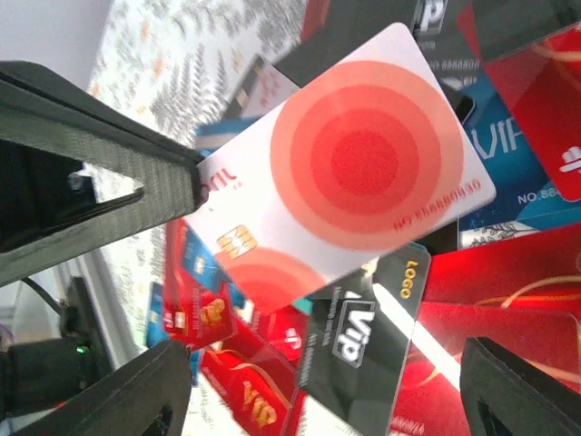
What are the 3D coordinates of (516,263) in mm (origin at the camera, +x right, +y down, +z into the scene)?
(76, 15, 124)

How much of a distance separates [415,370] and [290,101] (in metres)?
0.111

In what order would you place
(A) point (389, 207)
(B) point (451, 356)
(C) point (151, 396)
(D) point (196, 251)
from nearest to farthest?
1. (C) point (151, 396)
2. (A) point (389, 207)
3. (B) point (451, 356)
4. (D) point (196, 251)

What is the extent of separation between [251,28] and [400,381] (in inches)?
8.73

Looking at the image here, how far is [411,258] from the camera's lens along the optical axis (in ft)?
0.497

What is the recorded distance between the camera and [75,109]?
12.3cm

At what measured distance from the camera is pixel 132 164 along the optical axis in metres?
0.116

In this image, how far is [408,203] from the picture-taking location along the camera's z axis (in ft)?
0.364

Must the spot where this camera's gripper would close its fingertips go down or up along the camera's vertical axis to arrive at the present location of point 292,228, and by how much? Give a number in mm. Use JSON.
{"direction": "up", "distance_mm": 32}

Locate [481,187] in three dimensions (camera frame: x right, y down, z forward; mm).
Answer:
(53, -8, 104)

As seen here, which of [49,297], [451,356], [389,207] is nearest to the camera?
[389,207]

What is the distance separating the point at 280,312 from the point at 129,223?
10.7 cm

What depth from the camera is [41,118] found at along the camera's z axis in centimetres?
11.1

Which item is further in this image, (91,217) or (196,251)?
(196,251)

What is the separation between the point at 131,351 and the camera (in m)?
0.347

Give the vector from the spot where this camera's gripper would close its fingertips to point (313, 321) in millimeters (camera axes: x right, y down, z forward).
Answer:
(2, 15, 93)

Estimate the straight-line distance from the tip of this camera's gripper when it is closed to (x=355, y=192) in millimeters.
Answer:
47

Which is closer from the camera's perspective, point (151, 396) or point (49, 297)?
point (151, 396)

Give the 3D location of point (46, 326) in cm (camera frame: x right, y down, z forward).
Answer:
(-31.3, 14.0, 52.3)

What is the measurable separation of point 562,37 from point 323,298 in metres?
0.137

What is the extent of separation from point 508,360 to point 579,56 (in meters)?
0.101

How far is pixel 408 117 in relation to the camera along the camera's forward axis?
4.02 inches

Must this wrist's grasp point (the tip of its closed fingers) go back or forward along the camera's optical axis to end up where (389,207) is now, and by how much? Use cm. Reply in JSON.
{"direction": "forward", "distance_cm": 1.8}

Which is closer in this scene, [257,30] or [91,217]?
[91,217]

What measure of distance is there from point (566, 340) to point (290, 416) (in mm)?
136

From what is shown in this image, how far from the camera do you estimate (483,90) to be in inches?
5.38

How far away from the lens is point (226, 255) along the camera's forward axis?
5.06 inches
